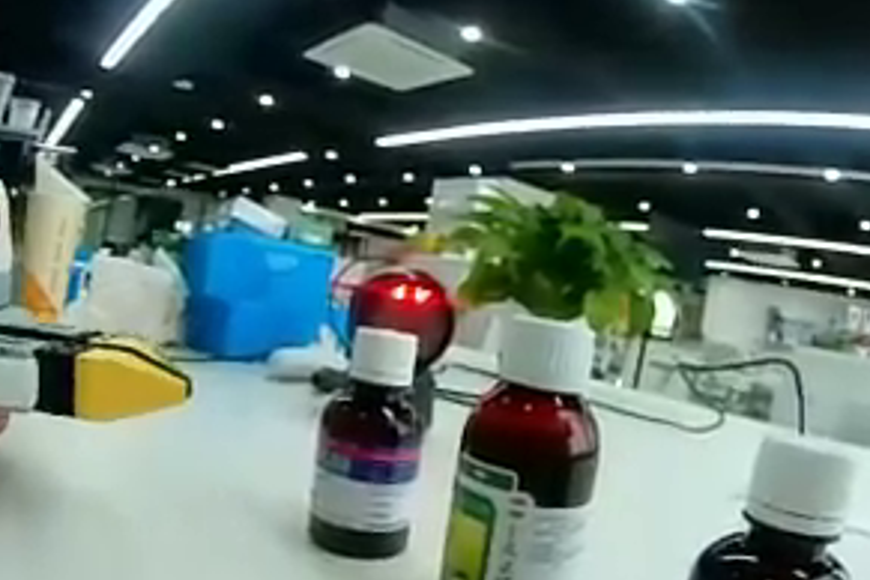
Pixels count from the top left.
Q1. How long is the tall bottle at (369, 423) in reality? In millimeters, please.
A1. roughly 100 mm

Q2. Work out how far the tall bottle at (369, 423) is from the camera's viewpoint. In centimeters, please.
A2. roughly 26.4 cm

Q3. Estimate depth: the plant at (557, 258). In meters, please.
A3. roughly 0.925 m

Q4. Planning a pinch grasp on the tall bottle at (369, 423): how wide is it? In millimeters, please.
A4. roughly 43 mm

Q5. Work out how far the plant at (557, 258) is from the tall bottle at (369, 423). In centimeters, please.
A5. roughly 69.7 cm

